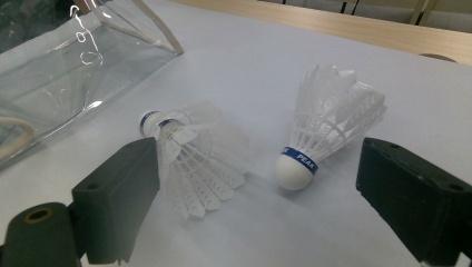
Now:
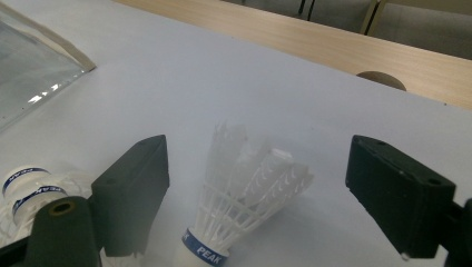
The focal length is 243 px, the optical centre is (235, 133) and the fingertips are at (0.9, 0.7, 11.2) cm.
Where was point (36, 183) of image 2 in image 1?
[161, 118]
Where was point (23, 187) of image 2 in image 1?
[154, 121]
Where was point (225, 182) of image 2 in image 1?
[318, 107]
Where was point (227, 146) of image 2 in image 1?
[320, 81]
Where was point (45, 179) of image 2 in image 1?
[166, 116]
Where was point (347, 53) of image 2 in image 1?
[400, 40]
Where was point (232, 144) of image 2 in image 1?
[324, 78]
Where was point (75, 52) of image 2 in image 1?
[171, 39]
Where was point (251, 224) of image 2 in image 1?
[337, 141]
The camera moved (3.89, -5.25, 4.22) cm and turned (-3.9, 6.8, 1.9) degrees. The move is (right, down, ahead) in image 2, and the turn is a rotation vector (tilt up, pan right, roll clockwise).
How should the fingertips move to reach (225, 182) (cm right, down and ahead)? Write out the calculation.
Same point in image 1: (318, 107)
Lens distortion: small
With the camera's turn undone = (318, 107) rotated by (3.9, -6.8, -1.9) degrees = (286, 89)
Shift in y = 89 - 182 = -93 px
Pixels from centre = 89 - 133 = -44 px
Depth = (focal length * move down - pixels from centre * move ahead) / shift = (243 * (-5.25) - (-44) * 4.22) / (-93) = (-1275.75 - (-185.68)) / (-93) = -1090.07 / (-93) = 11.7 cm
Right of the camera = (x - centre x) * depth / focal length = (225 - 235) * 11.7 / 243 = -0.5 cm
Down from the camera = (y - centre y) * depth / focal length = (182 - 133) * 11.7 / 243 = 2.4 cm
From the fingertips = (right, down, depth) - fingertips = (-0.5, 2.4, 11.7) - (0.9, 0.7, 11.2) = (-1.4, 1.7, 0.5) cm
If I closed now, would that point be between the fingertips? no
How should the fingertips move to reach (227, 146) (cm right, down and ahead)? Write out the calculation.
Same point in image 1: (320, 81)
Lens distortion: small
With the camera's turn undone = (320, 81) rotated by (3.9, -6.8, -1.9) degrees = (288, 63)
Shift in y = 63 - 146 = -83 px
Pixels from centre = 63 - 133 = -70 px
Depth = (focal length * move down - pixels from centre * move ahead) / shift = (243 * (-5.25) - (-70) * 4.22) / (-83) = (-1275.75 - (-295.4)) / (-83) = -980.35 / (-83) = 11.8 cm
Right of the camera = (x - centre x) * depth / focal length = (227 - 235) * 11.8 / 243 = -0.4 cm
Down from the camera = (y - centre y) * depth / focal length = (146 - 133) * 11.8 / 243 = 0.6 cm
From the fingertips = (right, down, depth) - fingertips = (-0.4, 0.6, 11.8) - (0.9, 0.7, 11.2) = (-1.3, -0.1, 0.6) cm
If I closed now, would that point be between the fingertips? maybe
